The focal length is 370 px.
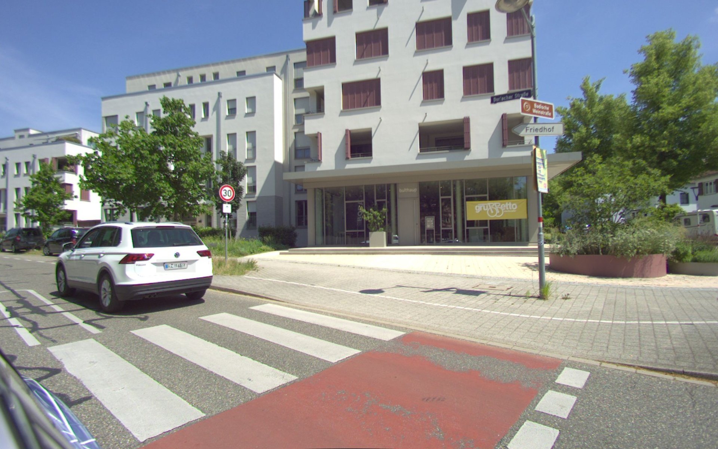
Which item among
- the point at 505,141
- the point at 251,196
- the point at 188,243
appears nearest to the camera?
the point at 188,243

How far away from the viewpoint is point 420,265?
45.5ft

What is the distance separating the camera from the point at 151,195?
1577 cm

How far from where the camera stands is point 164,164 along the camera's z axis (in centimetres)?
1522

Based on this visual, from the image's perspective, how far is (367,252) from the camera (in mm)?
18230

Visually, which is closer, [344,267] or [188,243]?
[188,243]

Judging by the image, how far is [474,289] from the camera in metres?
8.71

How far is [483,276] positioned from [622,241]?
143 inches

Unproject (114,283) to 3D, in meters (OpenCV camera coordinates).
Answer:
(-4.08, 1.01, 6.38)

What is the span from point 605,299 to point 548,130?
11.1ft

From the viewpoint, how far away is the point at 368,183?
844 inches

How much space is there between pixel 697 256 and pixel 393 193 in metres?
13.3

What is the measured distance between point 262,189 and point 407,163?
14.3 m

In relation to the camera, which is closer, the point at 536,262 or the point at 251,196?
the point at 536,262

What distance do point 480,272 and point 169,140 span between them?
12493mm

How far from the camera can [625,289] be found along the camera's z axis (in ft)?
27.1

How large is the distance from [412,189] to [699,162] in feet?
49.6

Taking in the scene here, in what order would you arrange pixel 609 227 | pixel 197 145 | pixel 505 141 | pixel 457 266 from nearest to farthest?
pixel 609 227
pixel 457 266
pixel 197 145
pixel 505 141

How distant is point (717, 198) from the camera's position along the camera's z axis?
129ft

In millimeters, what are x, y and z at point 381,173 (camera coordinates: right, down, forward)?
(1488, -2581, 19832)

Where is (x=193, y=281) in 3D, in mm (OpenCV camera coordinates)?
(-2777, 982, 6487)

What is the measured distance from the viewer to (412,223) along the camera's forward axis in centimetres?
2089
